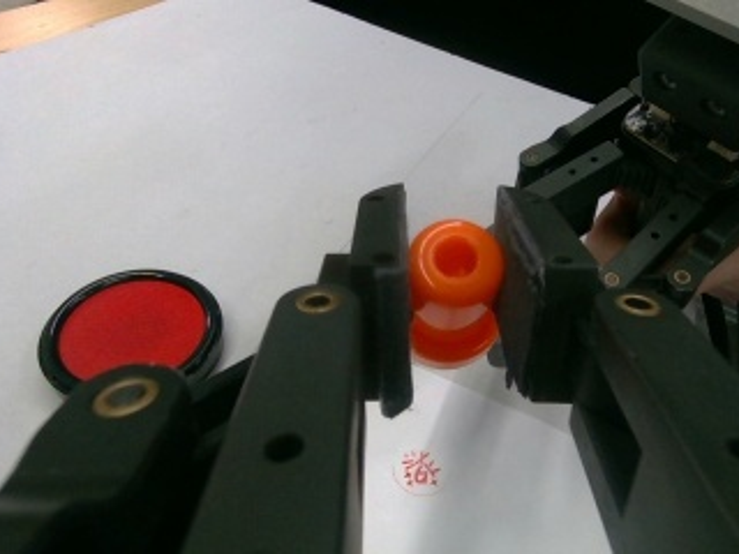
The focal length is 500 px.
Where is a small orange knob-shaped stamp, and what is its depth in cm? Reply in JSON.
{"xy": [453, 250], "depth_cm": 10.6}
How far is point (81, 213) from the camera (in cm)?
26.2
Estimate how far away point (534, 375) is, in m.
0.090
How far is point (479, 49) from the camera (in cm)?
60.6
